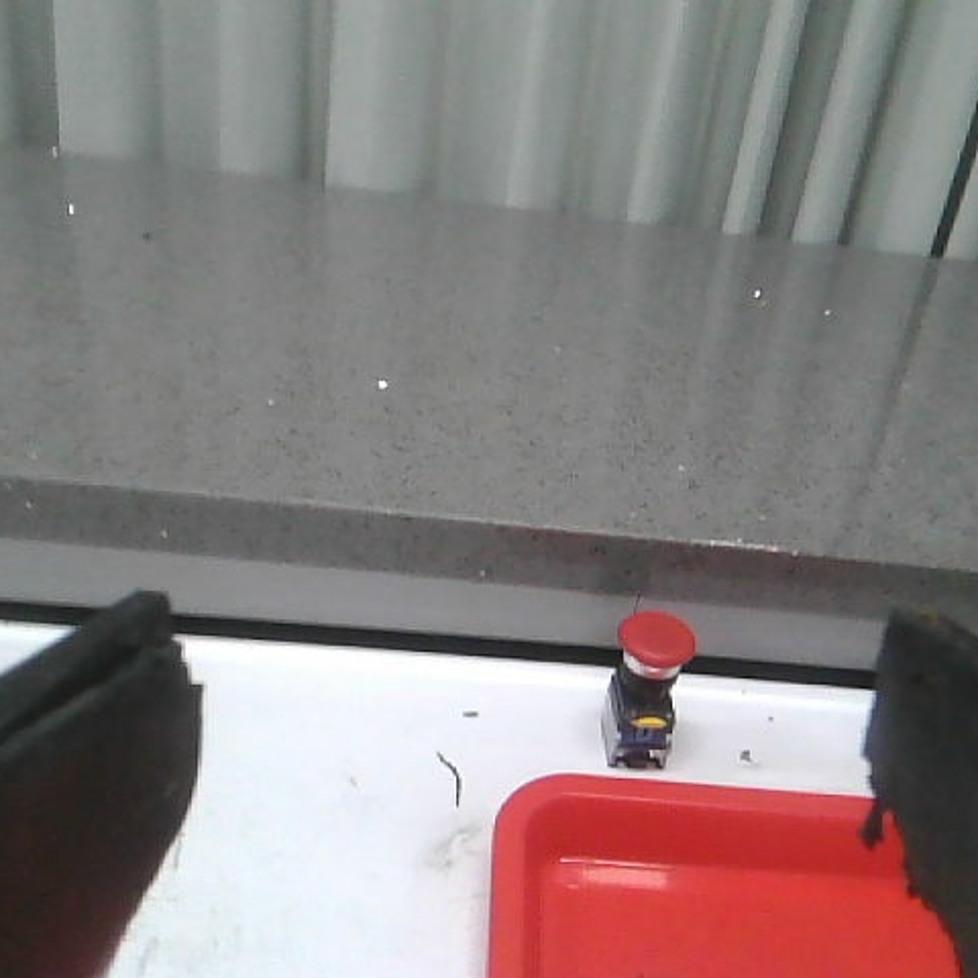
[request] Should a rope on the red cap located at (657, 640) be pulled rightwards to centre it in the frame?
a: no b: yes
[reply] a
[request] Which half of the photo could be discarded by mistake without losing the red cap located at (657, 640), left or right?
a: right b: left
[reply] b
